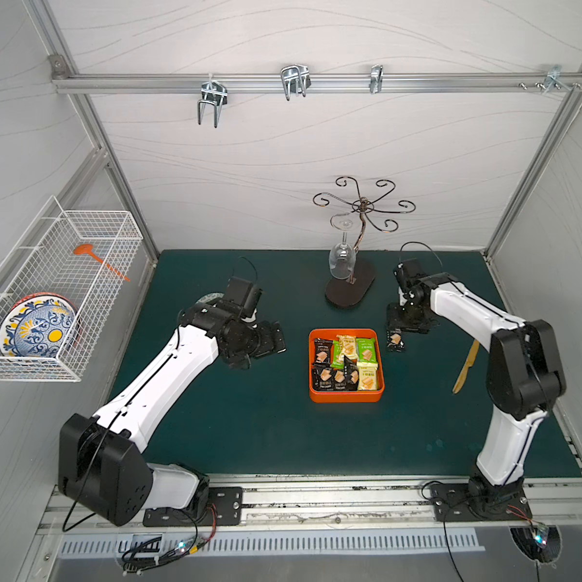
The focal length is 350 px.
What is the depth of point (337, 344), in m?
0.98
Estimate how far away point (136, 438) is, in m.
0.42
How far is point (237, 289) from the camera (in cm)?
64.2
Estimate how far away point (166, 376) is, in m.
0.48
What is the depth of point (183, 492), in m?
0.63
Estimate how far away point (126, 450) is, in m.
0.40
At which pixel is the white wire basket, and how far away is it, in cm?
(56, 294), 61.3 cm
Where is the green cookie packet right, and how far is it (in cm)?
(365, 347), 96.7 cm
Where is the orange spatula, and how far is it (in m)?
(86, 249), 0.792 m
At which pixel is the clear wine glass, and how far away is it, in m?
(341, 262), 0.941 m
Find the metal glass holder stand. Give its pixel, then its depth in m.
(364, 278), 1.147 m
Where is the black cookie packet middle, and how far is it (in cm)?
(350, 365), 92.1 cm
